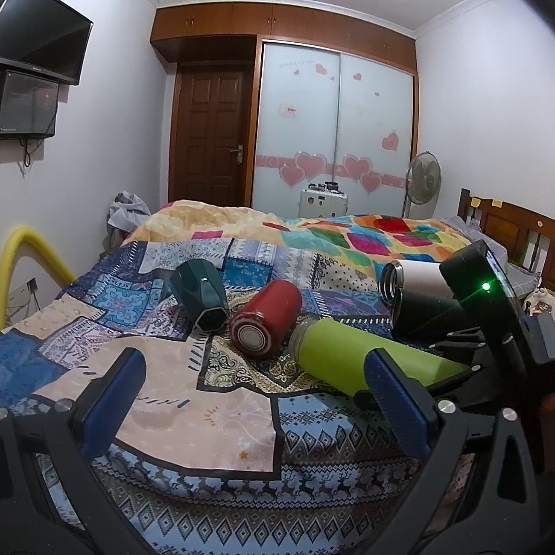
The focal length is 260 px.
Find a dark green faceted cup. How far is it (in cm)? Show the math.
Location: (200, 299)
Endpoints: (182, 306), (223, 284)
Apparent size = √((223 − 182)² + (306 − 284)²) = 47 px
Actual size ≈ 6.1 cm
Distance from the camera = focal length × actual size ÷ apparent size = 260 × 6.1 ÷ 47 = 33.7 cm
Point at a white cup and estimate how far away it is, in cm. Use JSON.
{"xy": [413, 280], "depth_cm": 37.8}
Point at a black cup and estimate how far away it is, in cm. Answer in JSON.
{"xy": [426, 314], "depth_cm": 30.4}
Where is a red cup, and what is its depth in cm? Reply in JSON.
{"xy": [266, 318], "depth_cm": 26.9}
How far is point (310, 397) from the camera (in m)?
0.227
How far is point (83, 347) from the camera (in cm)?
36.7
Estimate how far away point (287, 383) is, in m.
0.250
